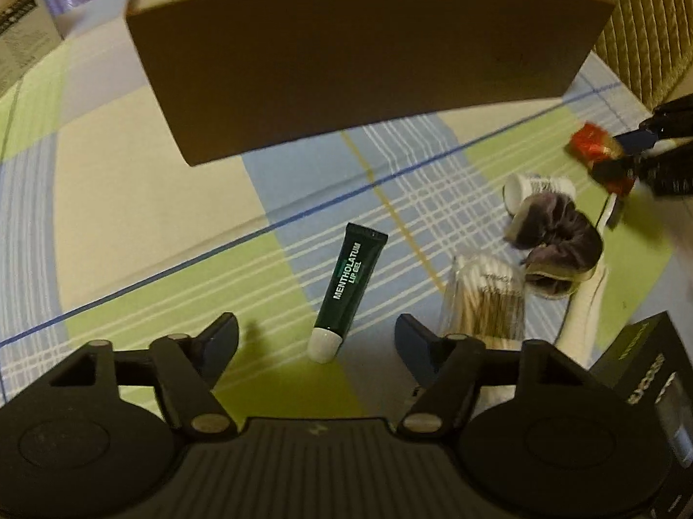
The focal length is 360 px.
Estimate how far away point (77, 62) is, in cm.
29.2
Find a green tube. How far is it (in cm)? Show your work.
Pixel: (362, 247)
Endpoints: (327, 289), (360, 300)
Size in the image = sqrt((360 - 327)**2 + (300 - 289)**2) = 35 px
True size ~ 1.9 cm
Distance = focal length * true size / size in the image = 360 * 1.9 / 35 = 19.5 cm
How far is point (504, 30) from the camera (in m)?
0.190
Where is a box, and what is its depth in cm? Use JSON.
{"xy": [270, 32], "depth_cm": 15.2}
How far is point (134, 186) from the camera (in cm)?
22.5
